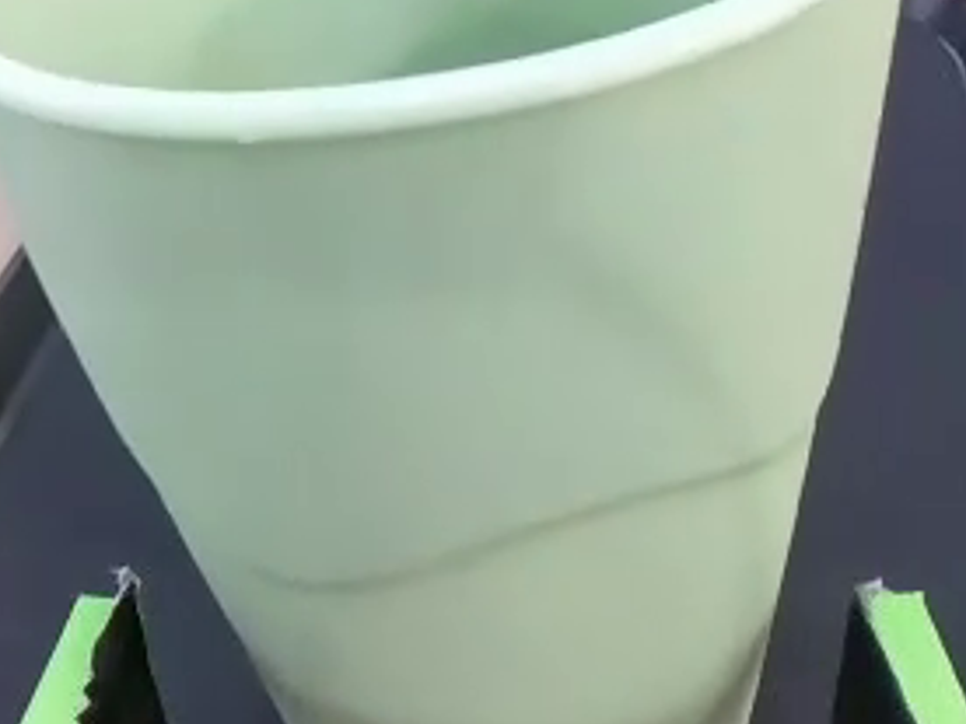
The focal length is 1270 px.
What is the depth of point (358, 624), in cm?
11.4
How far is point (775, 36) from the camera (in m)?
0.075
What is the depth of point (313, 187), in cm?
7.4
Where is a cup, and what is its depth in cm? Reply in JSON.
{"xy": [481, 540], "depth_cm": 10.0}
